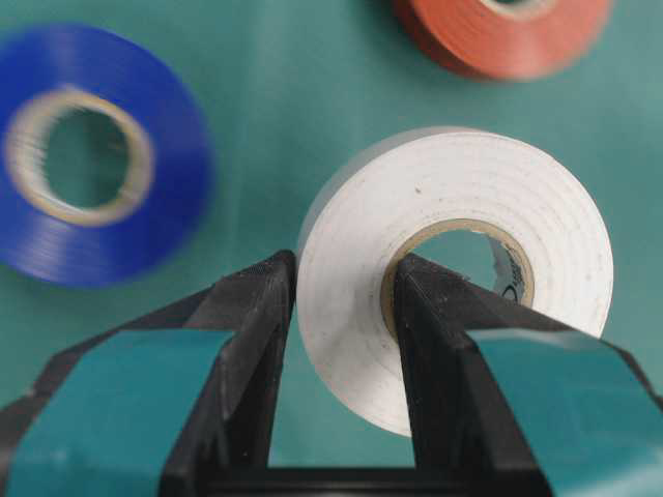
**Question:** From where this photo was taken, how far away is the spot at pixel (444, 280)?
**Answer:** I'd estimate 4.6 in.

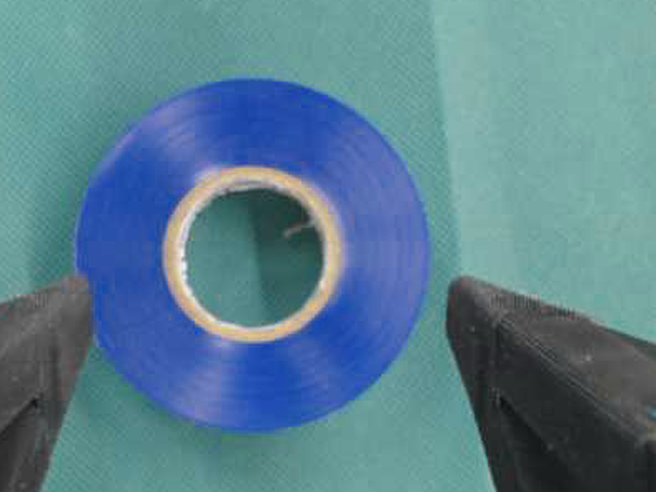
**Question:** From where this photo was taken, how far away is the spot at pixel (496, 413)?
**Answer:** I'd estimate 5.9 in.

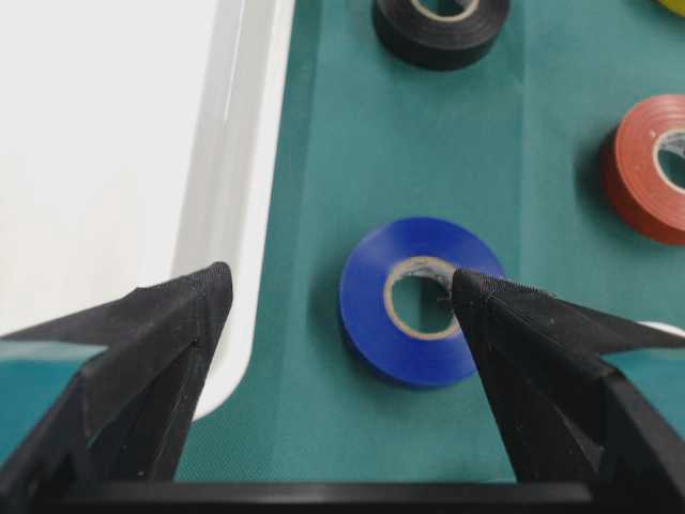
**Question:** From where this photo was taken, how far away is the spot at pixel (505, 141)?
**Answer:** I'd estimate 13.4 in.

